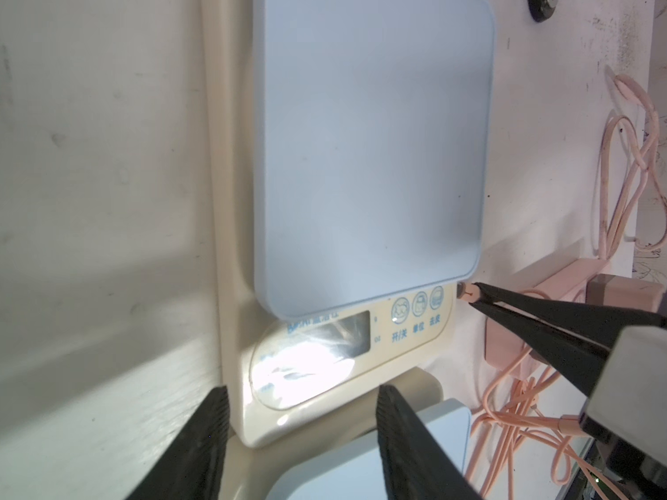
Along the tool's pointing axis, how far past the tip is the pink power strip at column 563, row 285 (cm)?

16.6 centimetres

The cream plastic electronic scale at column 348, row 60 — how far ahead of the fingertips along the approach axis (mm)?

55 millimetres

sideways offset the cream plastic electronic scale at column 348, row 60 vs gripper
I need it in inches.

right: 0.6 inches

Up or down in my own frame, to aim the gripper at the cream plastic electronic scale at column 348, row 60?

up

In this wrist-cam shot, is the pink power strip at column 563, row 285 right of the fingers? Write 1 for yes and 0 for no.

1

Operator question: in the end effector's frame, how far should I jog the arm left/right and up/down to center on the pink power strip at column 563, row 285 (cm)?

right: 24.2 centimetres, down: 7.9 centimetres

